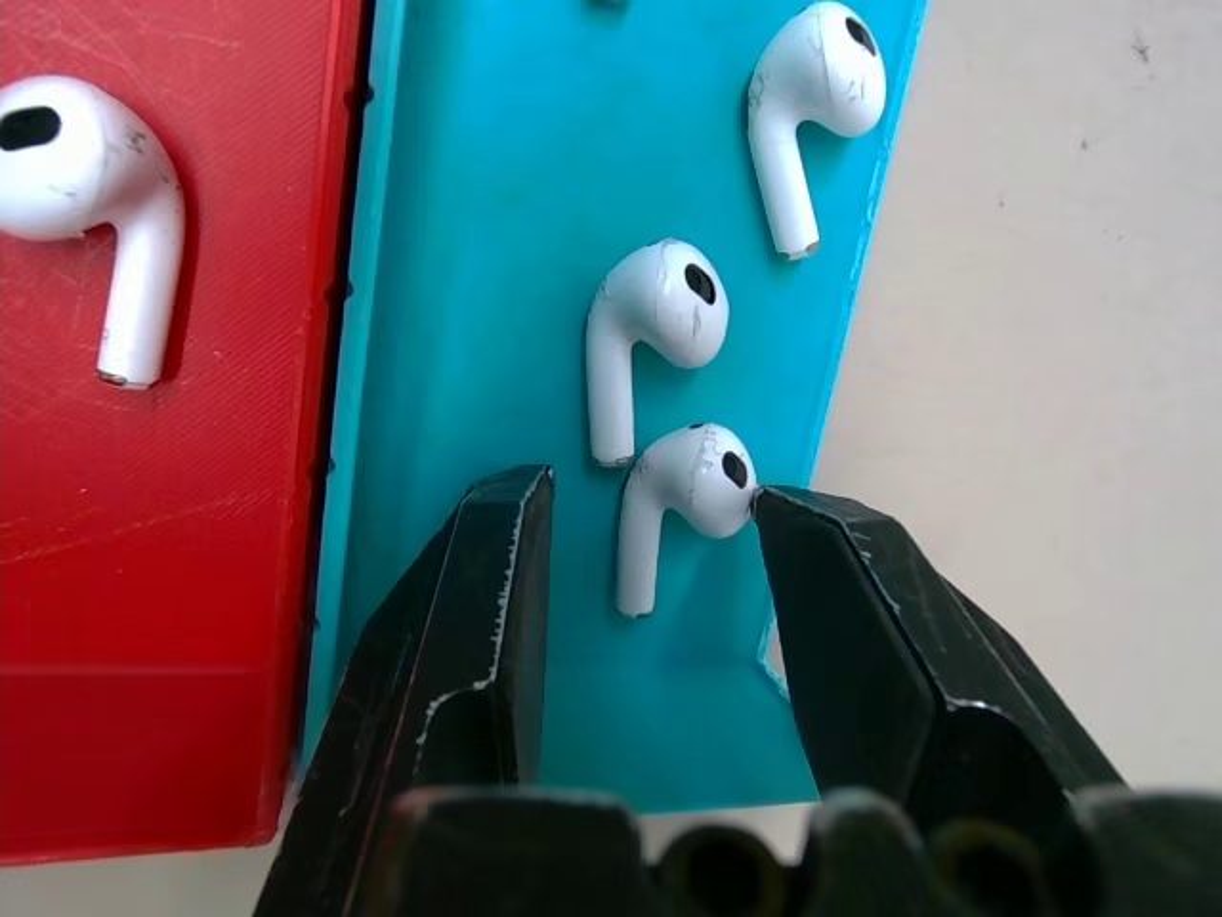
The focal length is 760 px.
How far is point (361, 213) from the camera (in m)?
0.083
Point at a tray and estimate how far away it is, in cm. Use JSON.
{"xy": [480, 287], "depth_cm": 9.8}
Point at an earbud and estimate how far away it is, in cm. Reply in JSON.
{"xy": [678, 501], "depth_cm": 10.6}
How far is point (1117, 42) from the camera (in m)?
0.123
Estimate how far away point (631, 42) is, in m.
0.098
